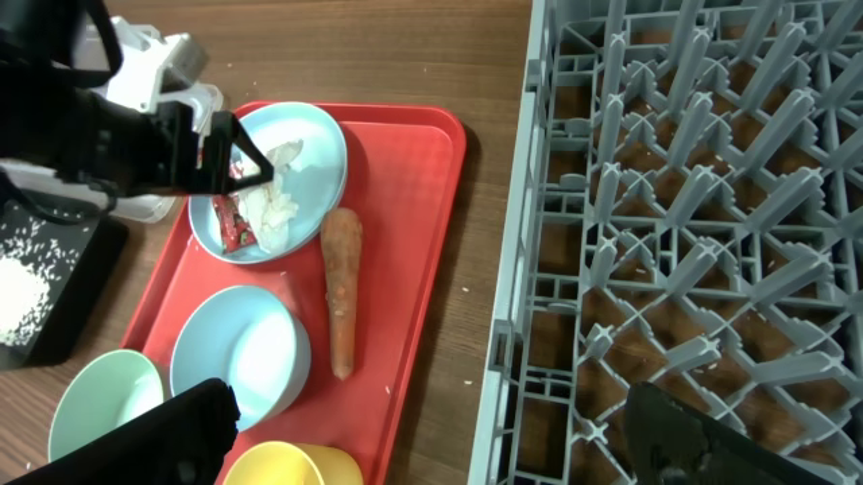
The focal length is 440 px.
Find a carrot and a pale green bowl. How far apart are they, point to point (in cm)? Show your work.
Carrot: at (340, 227), depth ≈ 37.8 cm
Pale green bowl: at (115, 391), depth ≈ 40.6 cm
Offset across the image ≈ 26.6 cm
Depth offset = 40.6 - 37.8 = 2.8 cm
Total distance = sqrt(offset across the image^2 + depth offset^2) = sqrt(26.6^2 + 2.8^2) = 26.7 cm
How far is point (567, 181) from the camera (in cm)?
34.8
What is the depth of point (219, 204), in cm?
44.9
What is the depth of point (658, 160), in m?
0.357
